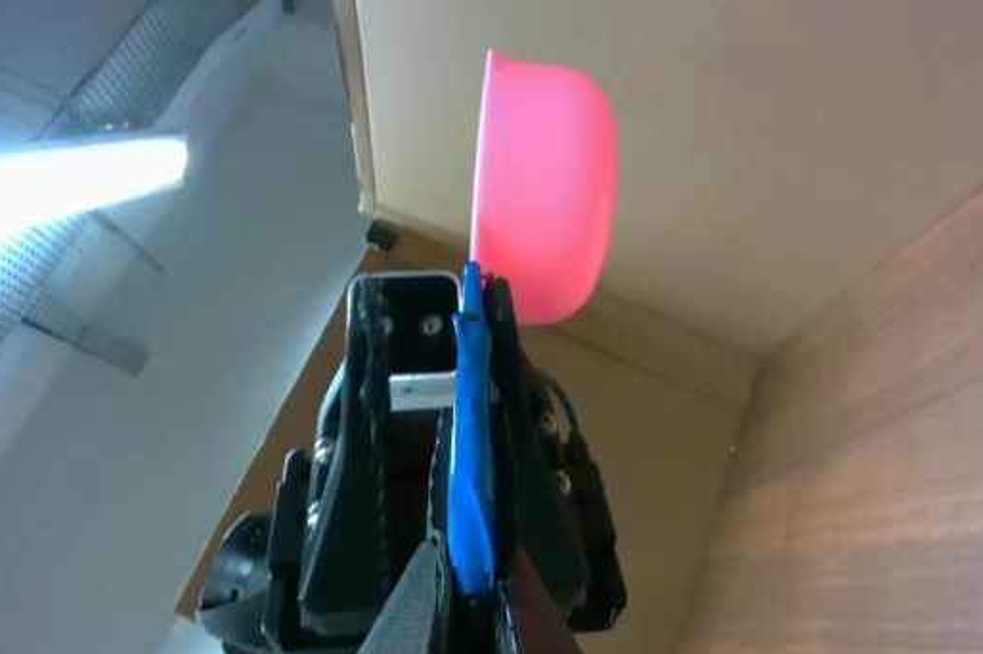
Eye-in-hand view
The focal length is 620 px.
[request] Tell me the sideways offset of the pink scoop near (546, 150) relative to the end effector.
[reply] Around 1.6 cm right.
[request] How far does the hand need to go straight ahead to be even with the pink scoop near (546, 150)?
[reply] 7.4 cm forward.
